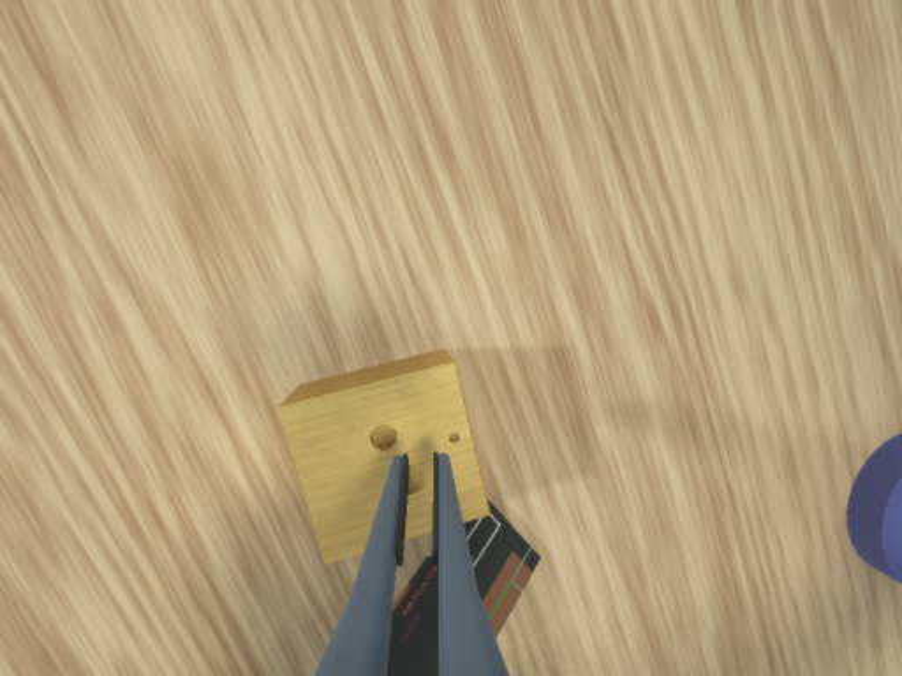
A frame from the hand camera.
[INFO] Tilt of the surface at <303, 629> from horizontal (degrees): 0
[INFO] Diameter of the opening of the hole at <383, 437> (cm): 1.0
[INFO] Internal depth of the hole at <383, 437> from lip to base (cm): 0.7
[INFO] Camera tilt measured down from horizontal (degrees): 80
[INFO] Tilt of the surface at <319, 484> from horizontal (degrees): 0
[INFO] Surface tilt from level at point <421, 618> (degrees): 27
